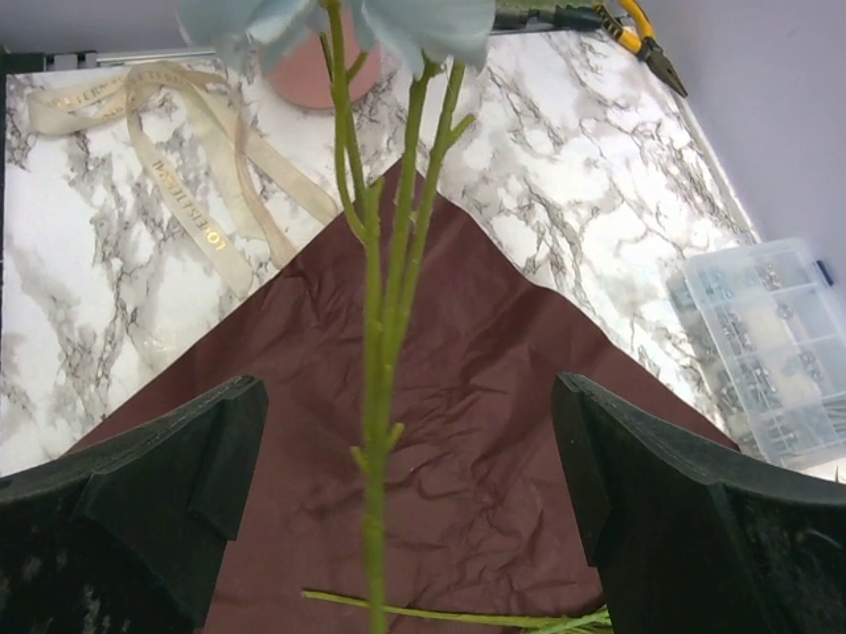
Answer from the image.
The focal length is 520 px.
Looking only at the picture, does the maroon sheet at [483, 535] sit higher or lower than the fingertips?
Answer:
lower
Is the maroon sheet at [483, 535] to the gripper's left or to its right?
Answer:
right
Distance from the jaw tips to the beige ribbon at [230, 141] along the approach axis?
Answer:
381 millimeters
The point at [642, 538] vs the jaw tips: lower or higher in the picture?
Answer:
lower
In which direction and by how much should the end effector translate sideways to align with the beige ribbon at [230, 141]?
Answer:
186 millimeters left
